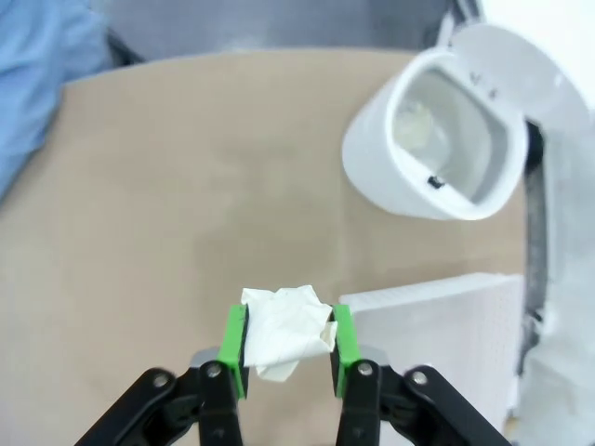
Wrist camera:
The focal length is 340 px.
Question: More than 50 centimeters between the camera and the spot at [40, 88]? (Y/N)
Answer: N

